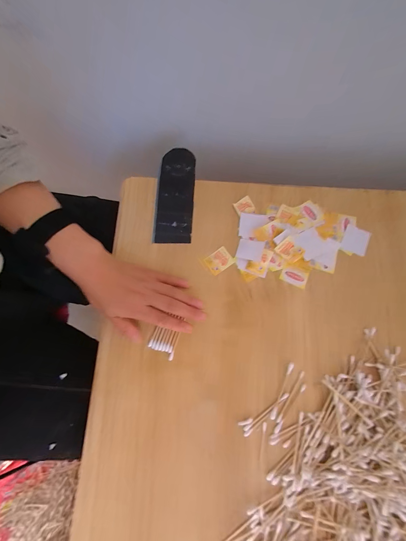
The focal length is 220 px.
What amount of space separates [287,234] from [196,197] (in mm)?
155

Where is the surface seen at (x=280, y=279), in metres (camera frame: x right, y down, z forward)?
(0.117, 0.013, 0.328)

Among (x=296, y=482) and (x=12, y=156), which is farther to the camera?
(x=296, y=482)

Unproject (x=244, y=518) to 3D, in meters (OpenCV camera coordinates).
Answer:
(0.049, 0.293, 0.258)

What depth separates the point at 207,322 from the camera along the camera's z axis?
1.015 ft

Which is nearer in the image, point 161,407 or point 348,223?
point 161,407

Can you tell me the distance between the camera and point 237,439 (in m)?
0.27

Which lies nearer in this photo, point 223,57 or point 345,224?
point 223,57

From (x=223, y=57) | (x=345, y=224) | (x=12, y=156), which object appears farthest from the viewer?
(x=345, y=224)

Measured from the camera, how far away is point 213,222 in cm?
34.4

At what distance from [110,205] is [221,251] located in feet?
0.71

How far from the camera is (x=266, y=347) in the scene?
29.9 centimetres

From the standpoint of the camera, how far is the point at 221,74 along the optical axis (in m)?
0.19

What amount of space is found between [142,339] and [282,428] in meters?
0.21

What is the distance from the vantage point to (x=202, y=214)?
0.35m

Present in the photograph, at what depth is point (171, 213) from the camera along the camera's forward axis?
34.8 cm

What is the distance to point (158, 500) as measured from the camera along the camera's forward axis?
264 millimetres

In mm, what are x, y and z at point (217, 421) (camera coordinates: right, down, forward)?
(18, 192, 278)

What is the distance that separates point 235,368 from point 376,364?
189mm

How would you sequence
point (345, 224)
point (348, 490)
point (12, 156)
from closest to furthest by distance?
point (12, 156)
point (348, 490)
point (345, 224)

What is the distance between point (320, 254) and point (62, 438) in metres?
0.43

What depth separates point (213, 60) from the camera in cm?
16.8

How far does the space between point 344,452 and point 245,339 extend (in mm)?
166
